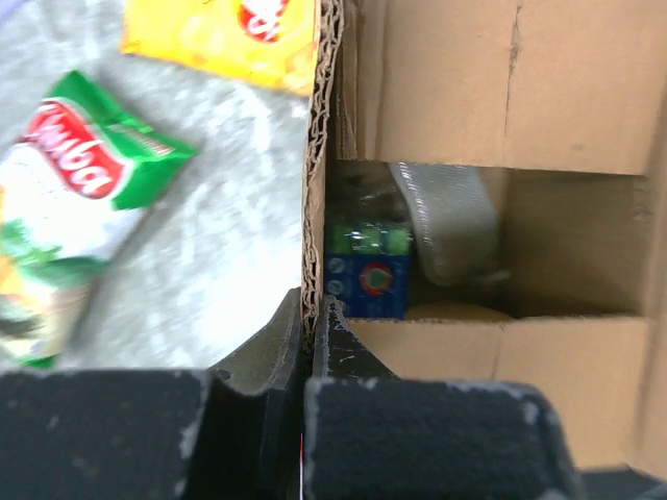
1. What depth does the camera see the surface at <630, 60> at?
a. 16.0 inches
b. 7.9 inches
b.
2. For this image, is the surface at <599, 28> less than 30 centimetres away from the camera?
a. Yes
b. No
a.
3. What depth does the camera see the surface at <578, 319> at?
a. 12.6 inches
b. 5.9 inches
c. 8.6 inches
c.
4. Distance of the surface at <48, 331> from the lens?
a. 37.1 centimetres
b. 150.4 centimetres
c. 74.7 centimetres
a.
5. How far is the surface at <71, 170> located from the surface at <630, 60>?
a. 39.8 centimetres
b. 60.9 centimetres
a.
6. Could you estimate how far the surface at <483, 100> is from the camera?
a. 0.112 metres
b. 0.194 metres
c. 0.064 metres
b.
